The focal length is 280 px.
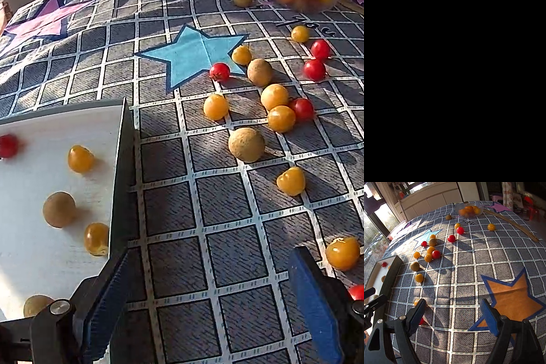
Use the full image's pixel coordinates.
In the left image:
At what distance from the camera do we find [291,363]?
0.448ft

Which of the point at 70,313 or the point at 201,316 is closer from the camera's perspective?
the point at 70,313

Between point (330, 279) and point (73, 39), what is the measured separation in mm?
383

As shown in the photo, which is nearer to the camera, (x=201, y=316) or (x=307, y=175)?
(x=201, y=316)

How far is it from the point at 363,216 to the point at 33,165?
27.6 centimetres

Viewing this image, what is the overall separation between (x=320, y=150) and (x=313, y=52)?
13.7cm

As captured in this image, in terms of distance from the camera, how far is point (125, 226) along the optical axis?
18.9 centimetres

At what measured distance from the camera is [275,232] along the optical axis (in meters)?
0.180

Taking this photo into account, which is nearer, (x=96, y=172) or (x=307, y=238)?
(x=307, y=238)

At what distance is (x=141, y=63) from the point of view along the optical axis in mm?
293

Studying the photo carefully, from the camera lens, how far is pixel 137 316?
0.539ft

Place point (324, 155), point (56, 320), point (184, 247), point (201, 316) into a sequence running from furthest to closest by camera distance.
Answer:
point (324, 155)
point (184, 247)
point (201, 316)
point (56, 320)

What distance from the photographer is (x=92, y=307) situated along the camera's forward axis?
0.078 metres

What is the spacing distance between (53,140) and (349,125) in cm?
27.1

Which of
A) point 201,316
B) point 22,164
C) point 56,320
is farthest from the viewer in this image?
point 22,164

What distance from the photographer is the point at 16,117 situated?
22.5 centimetres

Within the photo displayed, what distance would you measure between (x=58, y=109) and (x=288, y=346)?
24.7cm

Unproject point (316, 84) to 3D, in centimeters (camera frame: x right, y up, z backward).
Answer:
(13.3, 10.0, -25.1)

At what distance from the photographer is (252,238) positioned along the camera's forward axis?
0.181 metres

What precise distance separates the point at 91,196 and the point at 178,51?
192mm

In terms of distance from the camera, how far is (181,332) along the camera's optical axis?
15.6cm

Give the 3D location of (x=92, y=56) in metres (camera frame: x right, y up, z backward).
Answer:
(-0.114, 0.154, -0.315)

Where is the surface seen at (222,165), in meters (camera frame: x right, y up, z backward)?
(0.030, 0.013, -0.213)
